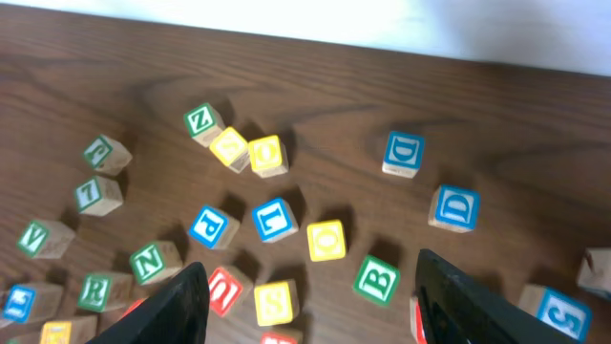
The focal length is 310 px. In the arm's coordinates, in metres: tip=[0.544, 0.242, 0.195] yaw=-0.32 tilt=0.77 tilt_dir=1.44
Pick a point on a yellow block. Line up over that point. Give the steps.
Yellow block: pixel (326, 232)
Going straight down, the gripper lands at: (341, 278)
Error right in the picture ~ -0.010 m
Error up in the picture ~ 0.037 m
Picture right, in the arm's axes = (cos(yaw), sin(yaw)) = (cos(-0.32), sin(-0.32)) = (0.949, -0.315)
Picture up, in the arm's axes = (-sin(yaw), cos(yaw)) = (0.315, 0.949)
Move = error right * picture right + error up * picture up = -0.010 * (0.949, -0.315) + 0.037 * (0.315, 0.949) = (0.002, 0.038) m
New position = tip + move = (0.544, 0.242) + (0.002, 0.038) = (0.546, 0.280) m
Length of the move = sqrt(0.002**2 + 0.038**2) = 0.038 m
Lined up already (within 0.02 m)? 0.038 >= 0.02, so no
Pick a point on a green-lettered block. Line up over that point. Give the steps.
Green-lettered block: pixel (378, 276)
Going straight down, the gripper lands at: (341, 278)
Error right in the picture ~ 0.031 m
Error up in the picture ~ 0.002 m
Picture right, in the arm's axes = (cos(yaw), sin(yaw)) = (cos(-0.32), sin(-0.32)) = (0.949, -0.315)
Picture up, in the arm's axes = (-sin(yaw), cos(yaw)) = (0.315, 0.949)
Move = error right * picture right + error up * picture up = 0.031 * (0.949, -0.315) + 0.002 * (0.315, 0.949) = (0.030, -0.008) m
New position = tip + move = (0.544, 0.242) + (0.030, -0.008) = (0.574, 0.234) m
Length of the move = sqrt(0.030**2 + (-0.008)**2) = 0.031 m
Lined up already (within 0.02 m)? 0.031 >= 0.02, so no
